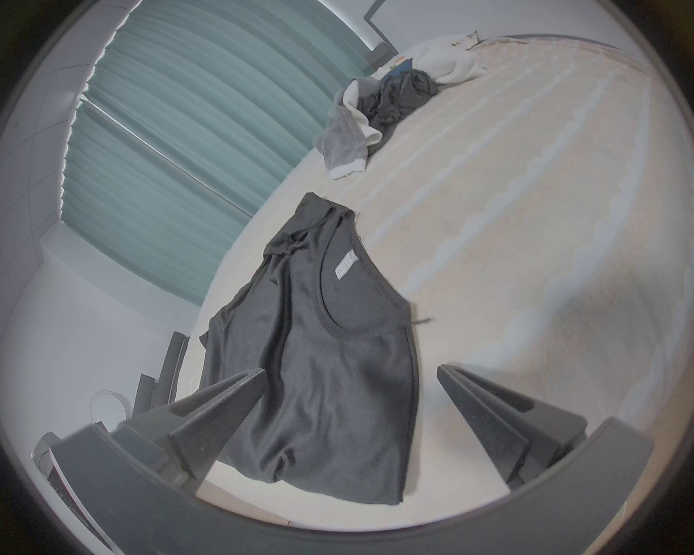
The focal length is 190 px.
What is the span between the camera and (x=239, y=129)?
3.558 ft

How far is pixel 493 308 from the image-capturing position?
0.296ft

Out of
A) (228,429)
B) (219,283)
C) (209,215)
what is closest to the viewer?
(228,429)

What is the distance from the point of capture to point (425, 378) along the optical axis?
9.9 centimetres

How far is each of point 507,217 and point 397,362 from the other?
5.01 inches

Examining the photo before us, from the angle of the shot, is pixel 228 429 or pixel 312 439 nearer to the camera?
pixel 228 429

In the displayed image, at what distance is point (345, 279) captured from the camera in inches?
7.60

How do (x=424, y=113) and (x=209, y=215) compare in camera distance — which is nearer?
(x=424, y=113)

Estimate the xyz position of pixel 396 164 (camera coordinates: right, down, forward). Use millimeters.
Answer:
(72, -164, 241)

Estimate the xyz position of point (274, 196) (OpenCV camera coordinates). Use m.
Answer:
(-0.416, -0.471, 0.991)

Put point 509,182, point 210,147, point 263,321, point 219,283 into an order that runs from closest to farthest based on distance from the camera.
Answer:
point 509,182
point 263,321
point 219,283
point 210,147

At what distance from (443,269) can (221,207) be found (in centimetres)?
191.3

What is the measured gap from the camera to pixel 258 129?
44.32 inches

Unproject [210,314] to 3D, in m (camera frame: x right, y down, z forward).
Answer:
(-0.579, 0.158, 0.683)

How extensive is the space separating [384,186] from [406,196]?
0.05 m

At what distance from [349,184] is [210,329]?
0.49 metres

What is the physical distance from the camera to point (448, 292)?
0.12 metres

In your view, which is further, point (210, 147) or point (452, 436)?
point (210, 147)

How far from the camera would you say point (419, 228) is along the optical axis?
158mm

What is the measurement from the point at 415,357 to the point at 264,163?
172.0cm

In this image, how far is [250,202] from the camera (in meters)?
1.52

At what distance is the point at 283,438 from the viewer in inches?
5.37

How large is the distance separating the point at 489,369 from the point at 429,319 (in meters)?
0.05
